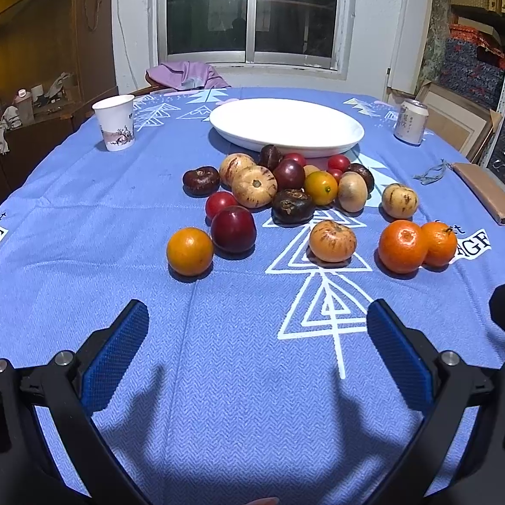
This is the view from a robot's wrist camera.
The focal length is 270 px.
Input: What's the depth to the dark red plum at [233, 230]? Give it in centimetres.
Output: 21.0 cm.
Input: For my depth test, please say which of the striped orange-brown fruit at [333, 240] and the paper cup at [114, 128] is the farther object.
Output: The paper cup.
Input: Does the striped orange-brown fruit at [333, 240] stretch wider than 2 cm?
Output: Yes.
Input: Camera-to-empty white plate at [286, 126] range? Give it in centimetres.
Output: 45.4 cm.
